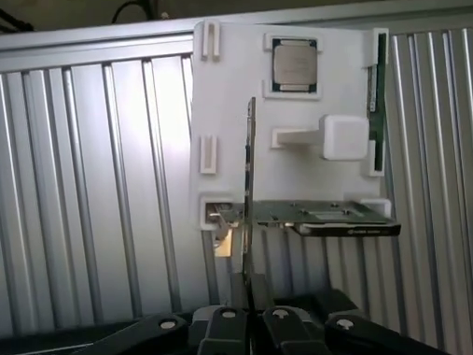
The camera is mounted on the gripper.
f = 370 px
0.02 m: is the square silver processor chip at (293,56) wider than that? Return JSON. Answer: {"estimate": true}
